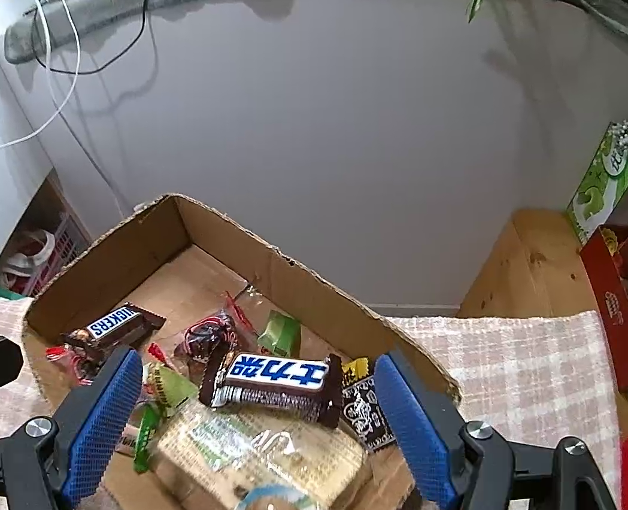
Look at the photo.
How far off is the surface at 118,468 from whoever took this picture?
Close to 170 mm.
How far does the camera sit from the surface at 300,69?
The camera is 491 mm from the surface at 300,69.
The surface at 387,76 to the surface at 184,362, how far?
I'd say 476 mm.
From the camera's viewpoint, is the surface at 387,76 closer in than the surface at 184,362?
No.
